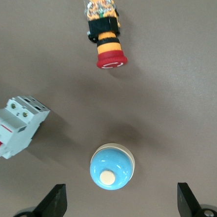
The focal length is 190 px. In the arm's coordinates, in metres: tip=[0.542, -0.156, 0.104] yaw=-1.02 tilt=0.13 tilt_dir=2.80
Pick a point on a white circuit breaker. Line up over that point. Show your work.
White circuit breaker: at (8, 128)
Where the gripper would land: (133, 144)
Gap right in the image ≈ -0.136 m
Gap up in the image ≈ 0.038 m
Image right, in the arm's axes = (cos(yaw), sin(yaw)) = (cos(-1.02), sin(-1.02)) = (0.523, -0.852)
Image up, in the arm's axes = (-sin(yaw), cos(yaw)) = (0.852, 0.523)
Move = gap right · image right + gap up · image up = -0.136 · (0.523, -0.852) + 0.038 · (0.852, 0.523) = (-0.039, 0.136) m
New position = tip + move = (0.542, -0.156) + (-0.039, 0.136) = (0.503, -0.020) m
Distance to move = √((-0.039)² + 0.136²) = 0.141 m
Lined up before moving (within 0.02 m)? 0.141 ≥ 0.02, so no
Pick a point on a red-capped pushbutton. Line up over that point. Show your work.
Red-capped pushbutton: at (105, 35)
Where the gripper would land: (133, 144)
Gap right in the image ≈ -0.028 m
Gap up in the image ≈ 0.142 m
Image right, in the arm's axes = (cos(yaw), sin(yaw)) = (cos(-1.02), sin(-1.02)) = (0.523, -0.852)
Image up, in the arm's axes = (-sin(yaw), cos(yaw)) = (0.852, 0.523)
Move = gap right · image right + gap up · image up = -0.028 · (0.523, -0.852) + 0.142 · (0.852, 0.523) = (0.106, 0.098) m
New position = tip + move = (0.542, -0.156) + (0.106, 0.098) = (0.648, -0.058) m
Distance to move = √(0.106² + 0.098²) = 0.144 m
Lined up before moving (within 0.02 m)? 0.144 ≥ 0.02, so no
